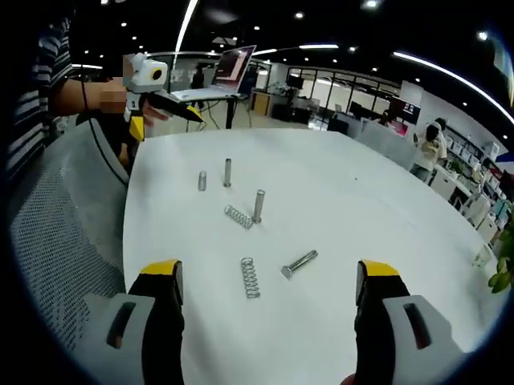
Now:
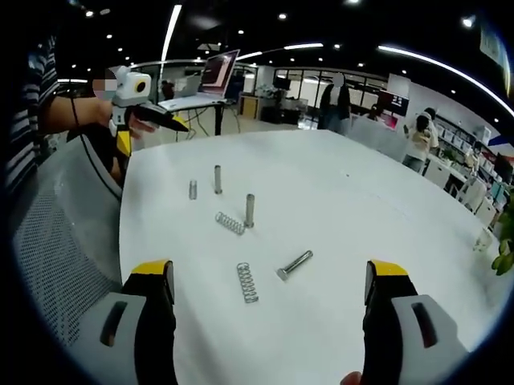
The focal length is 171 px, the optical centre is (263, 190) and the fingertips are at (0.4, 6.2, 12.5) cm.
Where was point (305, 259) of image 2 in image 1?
[310, 258]
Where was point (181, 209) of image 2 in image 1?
[190, 200]
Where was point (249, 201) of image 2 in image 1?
[259, 197]
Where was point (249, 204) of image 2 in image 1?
[258, 200]
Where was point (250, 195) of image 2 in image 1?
[260, 191]
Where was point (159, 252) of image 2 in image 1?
[164, 243]
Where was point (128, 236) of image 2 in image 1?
[133, 224]
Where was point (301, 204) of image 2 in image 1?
[309, 203]
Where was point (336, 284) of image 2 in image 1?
[338, 285]
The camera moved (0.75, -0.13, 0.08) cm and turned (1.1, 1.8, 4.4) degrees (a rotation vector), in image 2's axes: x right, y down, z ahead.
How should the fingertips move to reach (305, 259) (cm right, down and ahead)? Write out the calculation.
Match in image 1: (310, 258)
Lens distortion: small
Corrected for the turn = (310, 258) rotated by (-1.1, -1.8, -4.4) degrees = (310, 258)
Shift in x = 310 − 305 = 5 px, too small to triangulate
Estimated depth ≈ 22.2 cm
Right of the camera ≈ 5.9 cm
Down from the camera ≈ 9.8 cm
From the fingertips = (right, down, depth) − fingertips = (5.9, 9.8, 22.2) − (0.4, 6.2, 12.5) = (5.5, 3.6, 9.7) cm
Would the fingertips close on that exact spot? no
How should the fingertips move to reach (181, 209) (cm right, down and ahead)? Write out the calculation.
Match in image 1: (190, 200)
Lens distortion: small
Corrected for the turn = (190, 200) rotated by (-1.1, -1.8, -4.4) degrees = (185, 209)
Shift in x = 185 − 181 = 4 px, too small to triangulate
Estimated depth ≈ 28.6 cm
Right of the camera ≈ -15.0 cm
Down from the camera ≈ 3.6 cm
From the fingertips = (right, down, depth) − fingertips = (-15.0, 3.6, 28.6) − (0.4, 6.2, 12.5) = (-15.4, -2.6, 16.1) cm
Would the fingertips close on that exact spot? no
